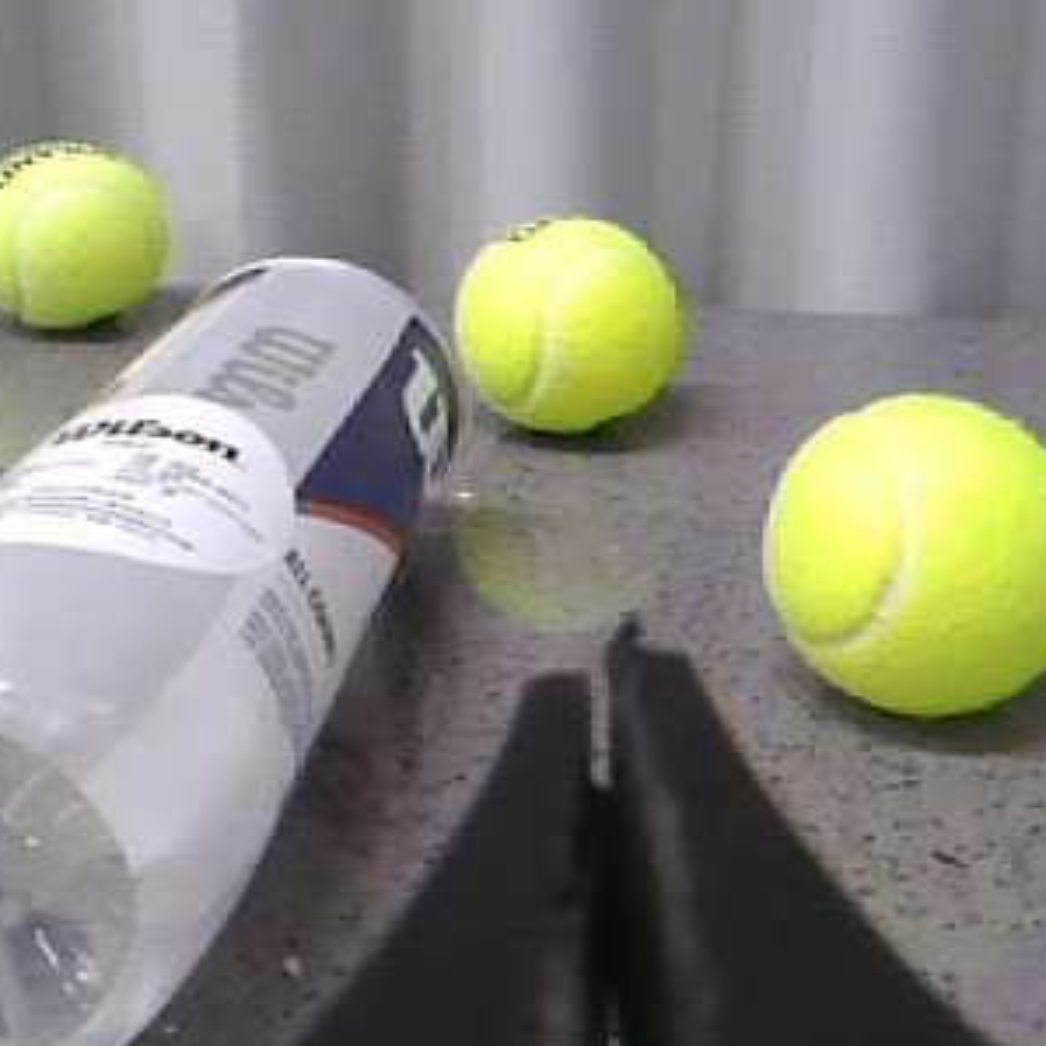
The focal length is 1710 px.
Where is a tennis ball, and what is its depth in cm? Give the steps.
Location: (568, 323)
Edge pixels: (456, 325), (683, 325)
Size in pixels = 683 - 456 = 227 px
Actual size ≈ 6.8 cm
Distance = focal length * actual size / size in pixels = 1710 * 6.8 / 227 = 51.2 cm
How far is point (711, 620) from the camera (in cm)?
39.5
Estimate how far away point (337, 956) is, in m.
0.28
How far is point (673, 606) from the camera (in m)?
0.40
